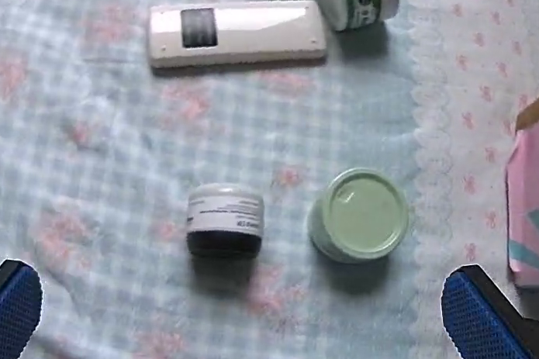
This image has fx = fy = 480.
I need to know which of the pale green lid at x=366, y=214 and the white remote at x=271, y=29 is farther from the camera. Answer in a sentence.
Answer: Between the white remote at x=271, y=29 and the pale green lid at x=366, y=214, the one that lies farther from the camera is the white remote.
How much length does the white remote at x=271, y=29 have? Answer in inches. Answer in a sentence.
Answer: End to end, the white remote at x=271, y=29 spans about 6.0 in.
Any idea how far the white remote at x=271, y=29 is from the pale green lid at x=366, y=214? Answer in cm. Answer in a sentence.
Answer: The segment joining the white remote at x=271, y=29 and the pale green lid at x=366, y=214 has a length of 17.7 cm.
